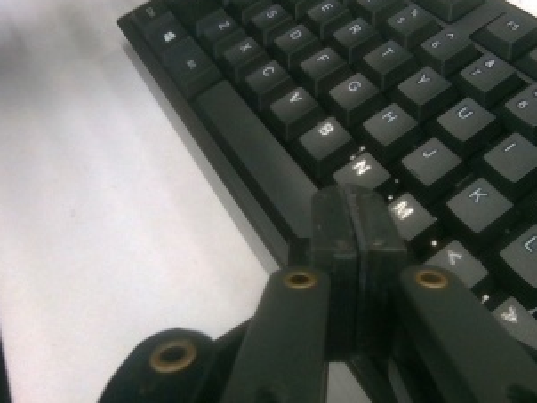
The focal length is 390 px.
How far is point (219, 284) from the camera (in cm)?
12.9
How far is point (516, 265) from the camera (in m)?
0.097
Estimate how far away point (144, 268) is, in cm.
13.6
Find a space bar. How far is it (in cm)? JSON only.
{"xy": [281, 187], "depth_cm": 12.3}
